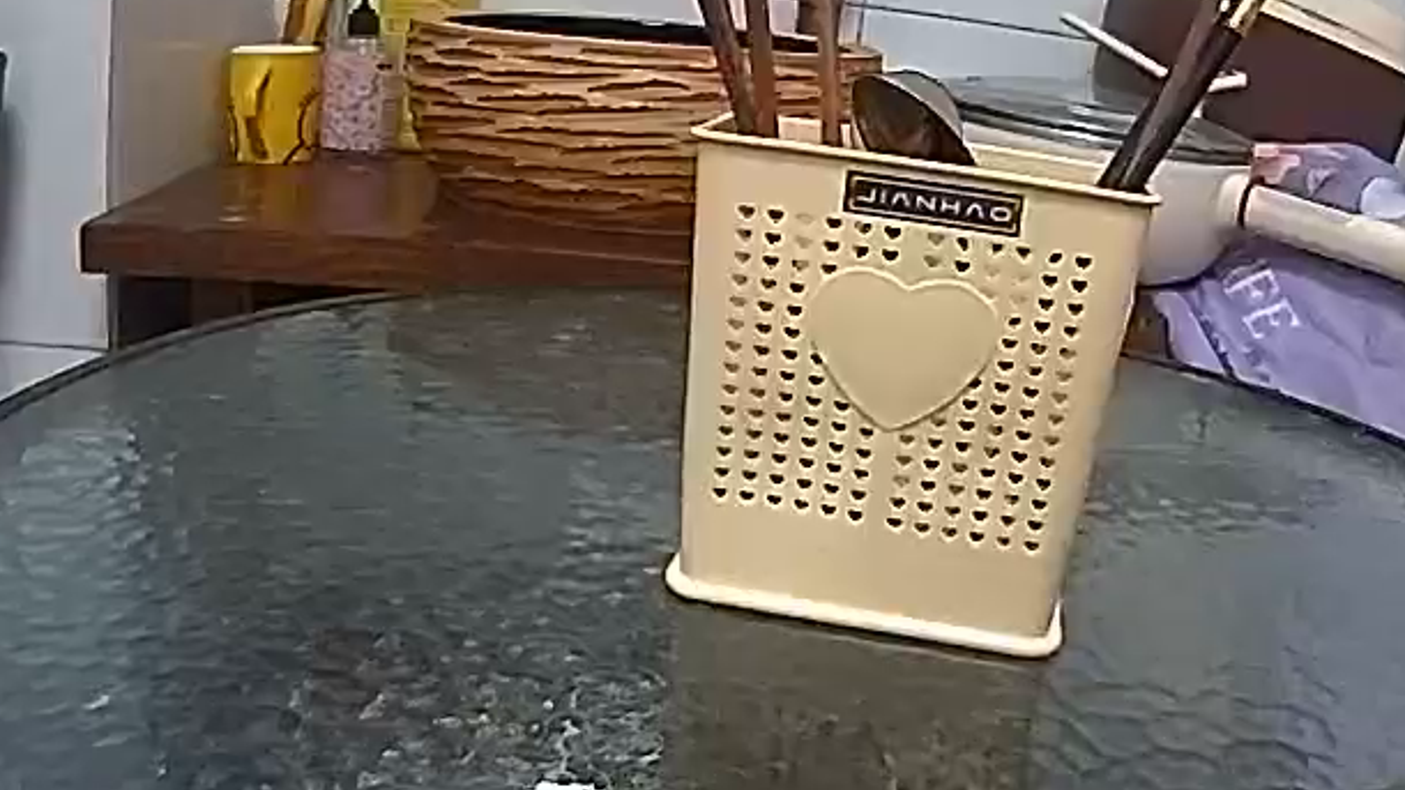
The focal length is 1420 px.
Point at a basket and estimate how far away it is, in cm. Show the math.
Pixel: (901, 335)
Endpoints: (688, 366), (1098, 427)
Apparent size = sqrt((1098 - 688)^2 + (427 - 366)^2) = 415 px
Actual size ≈ 13.0 cm
Distance = focal length * actual size / apparent size = 1420 * 13.0 / 415 = 44.5 cm
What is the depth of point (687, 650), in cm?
44.6
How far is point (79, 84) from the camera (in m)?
0.955
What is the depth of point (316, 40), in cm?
125.1
